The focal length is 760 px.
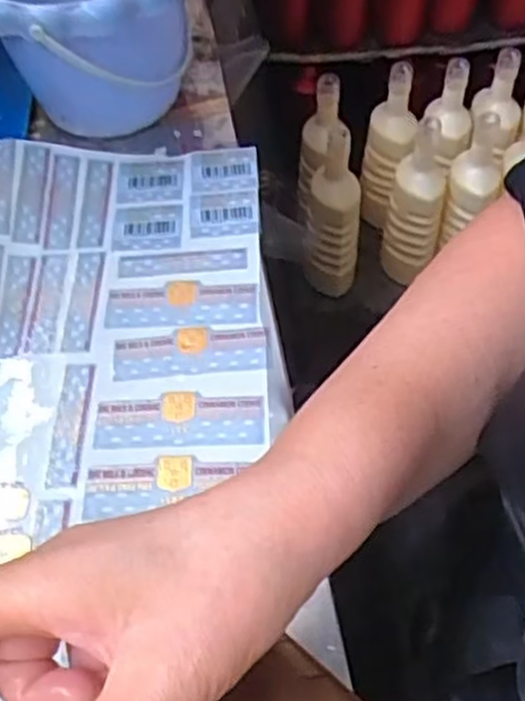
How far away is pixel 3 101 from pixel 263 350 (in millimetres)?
319

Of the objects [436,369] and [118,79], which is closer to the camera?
[436,369]

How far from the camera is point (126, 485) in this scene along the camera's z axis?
398 millimetres

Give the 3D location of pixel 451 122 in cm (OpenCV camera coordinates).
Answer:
(28.6, -34.3, 119.4)

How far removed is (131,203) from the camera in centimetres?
53.9

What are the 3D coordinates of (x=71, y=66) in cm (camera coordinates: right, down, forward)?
(-12.4, -18.3, 50.9)

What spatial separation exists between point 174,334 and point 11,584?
0.829 ft

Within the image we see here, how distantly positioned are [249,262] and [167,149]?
0.13m

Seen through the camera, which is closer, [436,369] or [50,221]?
[436,369]

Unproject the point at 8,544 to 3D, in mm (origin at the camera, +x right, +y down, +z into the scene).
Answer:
(-130, 99, 380)

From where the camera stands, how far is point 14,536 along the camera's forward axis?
38.2 centimetres

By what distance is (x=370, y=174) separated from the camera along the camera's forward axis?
126.3 cm

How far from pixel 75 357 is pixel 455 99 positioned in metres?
0.89

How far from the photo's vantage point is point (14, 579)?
225mm

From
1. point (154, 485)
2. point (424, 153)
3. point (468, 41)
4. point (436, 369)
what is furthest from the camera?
point (468, 41)

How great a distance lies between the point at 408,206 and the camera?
1.12 metres

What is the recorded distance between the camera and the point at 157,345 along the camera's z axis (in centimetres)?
45.9

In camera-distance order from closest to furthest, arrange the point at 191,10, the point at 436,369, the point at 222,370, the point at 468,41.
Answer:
the point at 436,369
the point at 222,370
the point at 191,10
the point at 468,41

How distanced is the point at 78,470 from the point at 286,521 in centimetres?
21.0

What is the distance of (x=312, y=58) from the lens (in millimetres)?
1282

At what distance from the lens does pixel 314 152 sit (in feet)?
3.88

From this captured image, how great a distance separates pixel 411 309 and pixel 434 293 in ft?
0.04

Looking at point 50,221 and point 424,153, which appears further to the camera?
point 424,153
